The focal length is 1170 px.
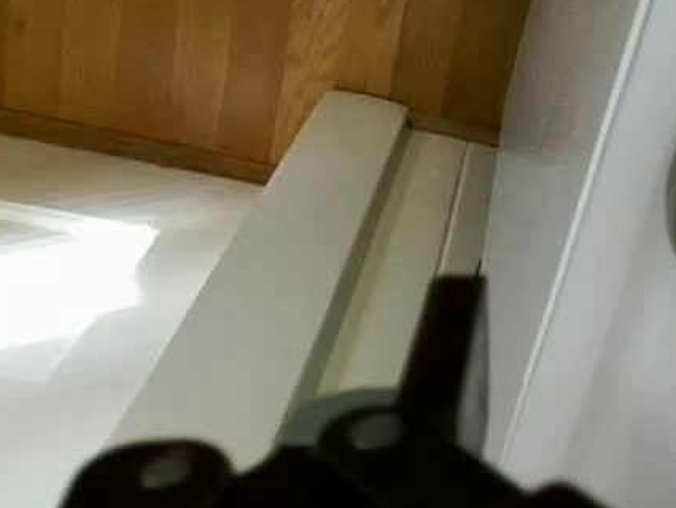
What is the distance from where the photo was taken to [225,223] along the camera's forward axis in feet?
4.016

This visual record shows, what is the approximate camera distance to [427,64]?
1.230 m

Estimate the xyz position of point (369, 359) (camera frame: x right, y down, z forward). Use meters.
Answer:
(0.024, 0.074, 0.836)

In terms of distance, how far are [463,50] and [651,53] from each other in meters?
1.014

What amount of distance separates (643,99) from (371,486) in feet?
0.453

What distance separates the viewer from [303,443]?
11.9 cm

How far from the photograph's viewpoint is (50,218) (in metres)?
1.182

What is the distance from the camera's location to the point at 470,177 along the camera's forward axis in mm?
1145

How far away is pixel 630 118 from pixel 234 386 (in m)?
0.536

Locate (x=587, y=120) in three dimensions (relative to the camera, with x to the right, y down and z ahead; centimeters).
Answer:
(5.6, -3.0, 25.9)

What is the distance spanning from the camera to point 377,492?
108mm

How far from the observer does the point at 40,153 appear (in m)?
1.309

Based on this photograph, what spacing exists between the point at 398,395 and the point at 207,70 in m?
1.178

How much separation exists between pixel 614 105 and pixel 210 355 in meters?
0.564

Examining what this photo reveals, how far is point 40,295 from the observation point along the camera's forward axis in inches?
41.87

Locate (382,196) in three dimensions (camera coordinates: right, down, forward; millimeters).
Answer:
(41, -52, 1060)

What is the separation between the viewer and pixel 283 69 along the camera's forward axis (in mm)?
1260

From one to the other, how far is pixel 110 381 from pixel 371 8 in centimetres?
47.6
